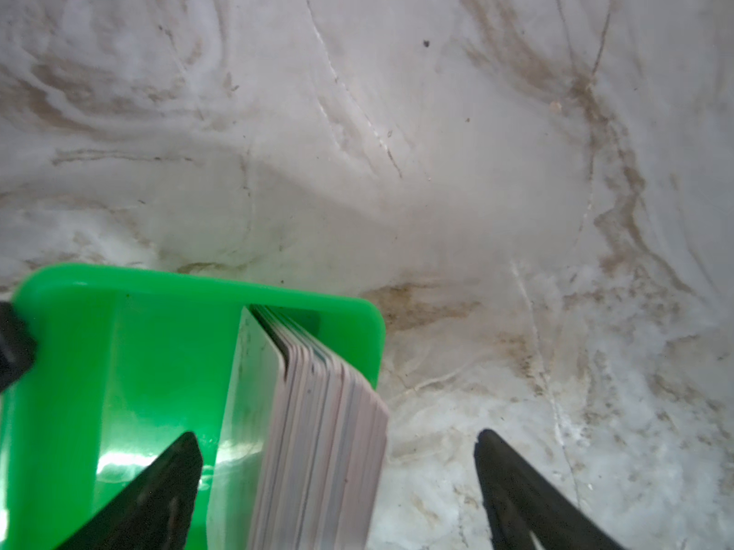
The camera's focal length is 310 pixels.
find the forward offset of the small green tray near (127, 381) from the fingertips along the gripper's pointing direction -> roughly 3.1 cm
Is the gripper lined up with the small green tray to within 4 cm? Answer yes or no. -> no
